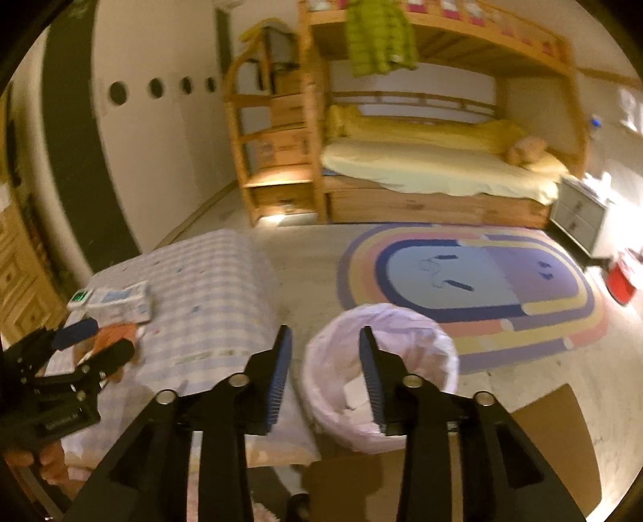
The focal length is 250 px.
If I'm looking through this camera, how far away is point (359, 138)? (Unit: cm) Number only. 177.2
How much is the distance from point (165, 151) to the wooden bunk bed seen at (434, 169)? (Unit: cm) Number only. 169.2
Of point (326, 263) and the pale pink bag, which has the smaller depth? pale pink bag
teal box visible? no
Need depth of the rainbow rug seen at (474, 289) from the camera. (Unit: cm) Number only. 86.2
